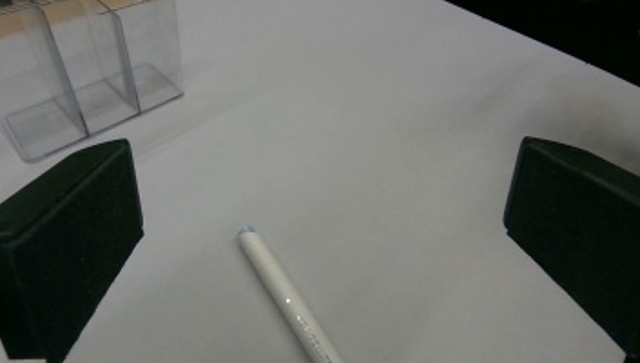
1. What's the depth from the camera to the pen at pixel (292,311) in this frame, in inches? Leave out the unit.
8.1
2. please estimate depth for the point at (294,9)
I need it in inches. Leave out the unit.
17.6
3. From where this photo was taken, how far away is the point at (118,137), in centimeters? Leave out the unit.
28.3
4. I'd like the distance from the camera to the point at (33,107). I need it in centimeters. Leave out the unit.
23.3
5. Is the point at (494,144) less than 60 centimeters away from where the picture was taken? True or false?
true
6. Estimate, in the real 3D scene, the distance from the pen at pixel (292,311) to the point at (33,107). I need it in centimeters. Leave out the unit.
20.2
